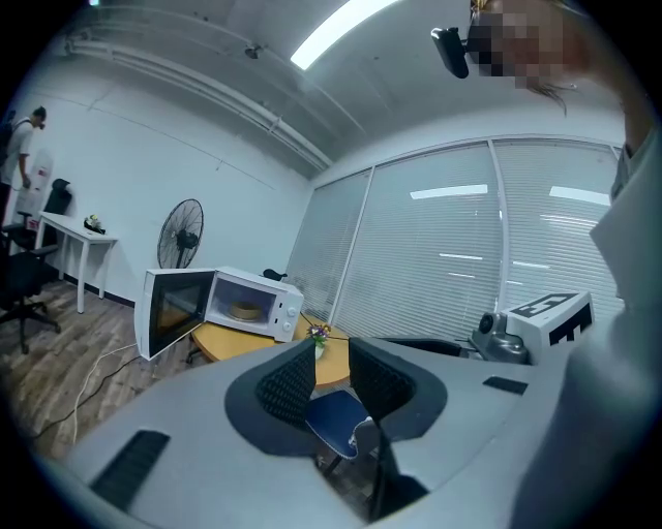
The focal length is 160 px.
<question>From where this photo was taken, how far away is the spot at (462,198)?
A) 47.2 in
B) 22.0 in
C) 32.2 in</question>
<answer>C) 32.2 in</answer>
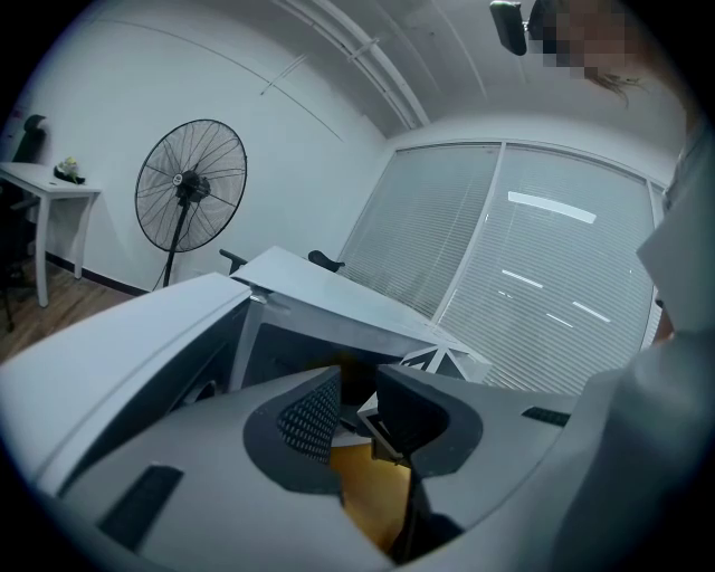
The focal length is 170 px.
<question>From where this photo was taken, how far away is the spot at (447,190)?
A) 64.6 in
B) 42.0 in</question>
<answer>B) 42.0 in</answer>
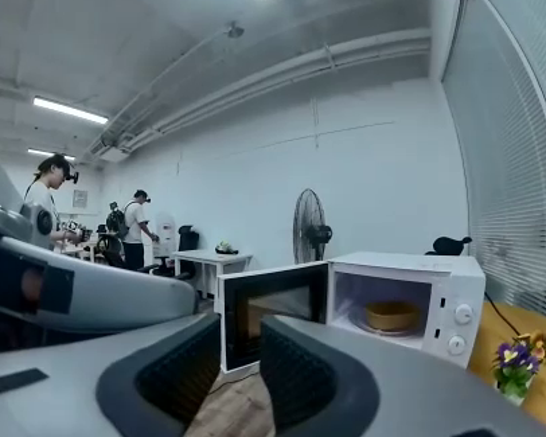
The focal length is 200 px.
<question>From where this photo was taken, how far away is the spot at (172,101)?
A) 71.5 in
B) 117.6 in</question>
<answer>B) 117.6 in</answer>
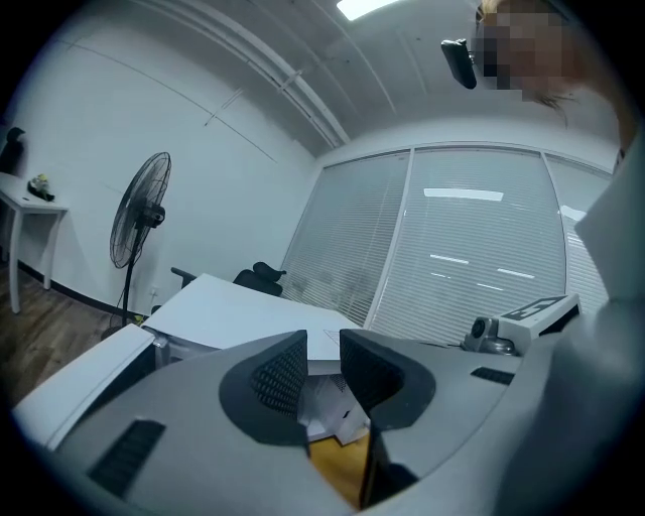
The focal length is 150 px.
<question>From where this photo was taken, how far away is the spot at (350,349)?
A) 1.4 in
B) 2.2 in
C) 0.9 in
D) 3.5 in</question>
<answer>D) 3.5 in</answer>
